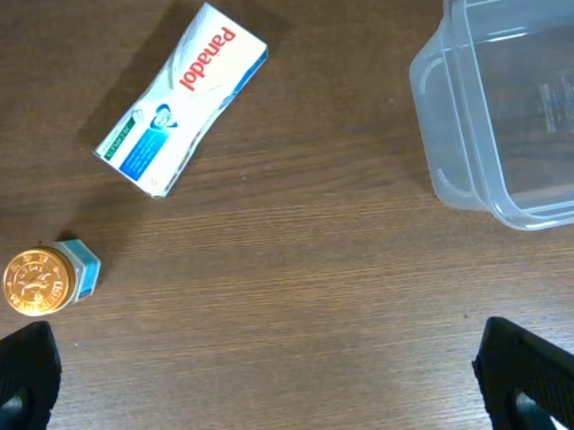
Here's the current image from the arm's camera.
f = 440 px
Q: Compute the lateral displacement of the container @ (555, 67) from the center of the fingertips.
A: 20.4 cm to the right.
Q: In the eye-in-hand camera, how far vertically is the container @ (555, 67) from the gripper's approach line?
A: 1.5 cm up.
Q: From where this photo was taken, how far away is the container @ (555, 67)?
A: 31.0 cm.
